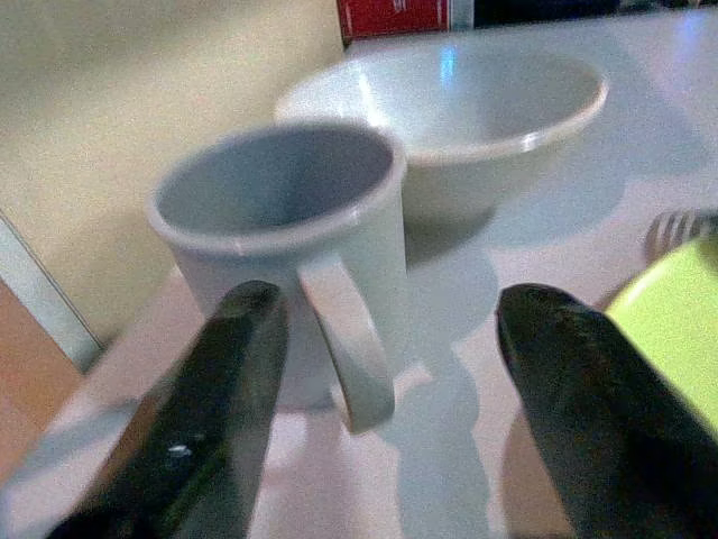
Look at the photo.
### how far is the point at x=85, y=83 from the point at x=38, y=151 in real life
About 0.044 meters, straight-line.

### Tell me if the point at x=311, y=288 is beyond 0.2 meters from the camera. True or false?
False.

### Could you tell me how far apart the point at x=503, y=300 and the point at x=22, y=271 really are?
The distance is about 0.203 meters.

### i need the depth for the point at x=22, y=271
Roughly 0.196 meters from the viewpoint.

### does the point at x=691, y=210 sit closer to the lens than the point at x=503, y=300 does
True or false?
False.

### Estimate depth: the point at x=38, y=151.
The camera is 0.198 meters from the point at x=38, y=151.

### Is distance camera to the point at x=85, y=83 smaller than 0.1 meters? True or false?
False.

